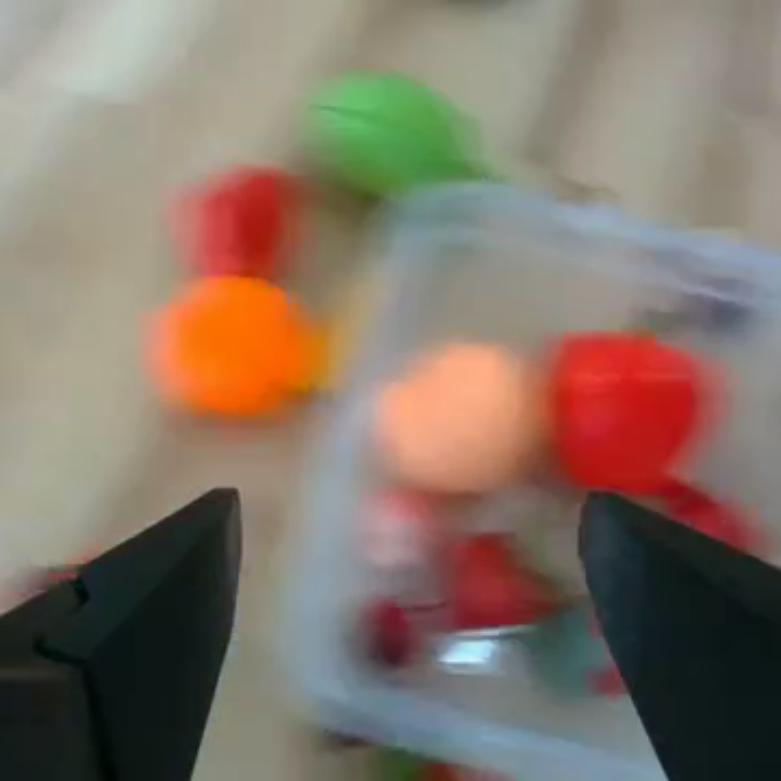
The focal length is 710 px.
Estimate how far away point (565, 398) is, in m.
0.236
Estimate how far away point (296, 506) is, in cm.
26.2
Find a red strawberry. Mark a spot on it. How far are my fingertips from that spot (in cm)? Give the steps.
Where the fingertips would meet: at (413, 520), depth ≈ 11.0 cm
Red strawberry: at (500, 597), depth ≈ 23.9 cm
Ahead = object depth − fingertip depth = 23.9 − 11.0 = 12.9 cm
Right of the fingertips ≈ 4.1 cm
Down from the fingertips ≈ 4.9 cm
Straight-line distance = √(ahead² + right² + down²) = √(12.9² + 4.1² + 4.9²) = 14.4 cm
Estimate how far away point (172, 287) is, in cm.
29.6
